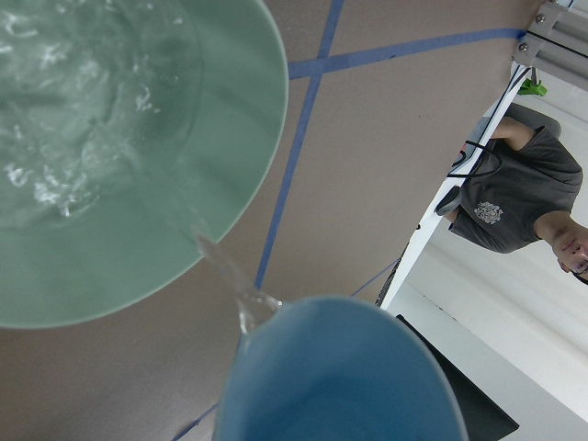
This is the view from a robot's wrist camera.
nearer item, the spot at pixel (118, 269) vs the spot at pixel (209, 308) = spot at pixel (118, 269)
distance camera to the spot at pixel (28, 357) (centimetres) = 20.2
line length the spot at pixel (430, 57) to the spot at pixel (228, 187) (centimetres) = 24.3
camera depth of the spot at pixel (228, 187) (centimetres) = 17.4
